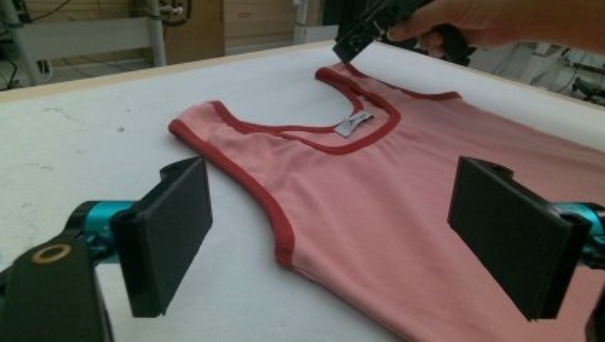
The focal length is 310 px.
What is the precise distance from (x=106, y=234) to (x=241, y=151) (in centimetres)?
16.1

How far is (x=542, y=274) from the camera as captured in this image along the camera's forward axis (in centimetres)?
6.9

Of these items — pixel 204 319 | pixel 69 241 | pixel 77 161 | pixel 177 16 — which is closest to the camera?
pixel 69 241

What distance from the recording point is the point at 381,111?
0.329 m

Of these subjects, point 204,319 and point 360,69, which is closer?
point 204,319

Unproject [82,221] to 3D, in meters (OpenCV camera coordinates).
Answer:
(-0.055, 0.012, 0.076)

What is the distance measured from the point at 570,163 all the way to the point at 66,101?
452 millimetres

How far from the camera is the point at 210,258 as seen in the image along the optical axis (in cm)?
15.2

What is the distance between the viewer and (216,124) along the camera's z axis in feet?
0.839

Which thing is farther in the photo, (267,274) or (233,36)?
(233,36)

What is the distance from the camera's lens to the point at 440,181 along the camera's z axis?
234 millimetres

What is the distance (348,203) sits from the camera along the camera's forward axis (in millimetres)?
200

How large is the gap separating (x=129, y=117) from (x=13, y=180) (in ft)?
0.308

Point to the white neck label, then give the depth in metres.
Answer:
(353, 123), 0.296 metres

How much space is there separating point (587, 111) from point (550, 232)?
50.8cm

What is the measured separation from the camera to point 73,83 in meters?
0.294

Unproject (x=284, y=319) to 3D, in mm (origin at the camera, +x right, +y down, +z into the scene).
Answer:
(-8, 64, 132)

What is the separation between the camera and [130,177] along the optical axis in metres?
0.194
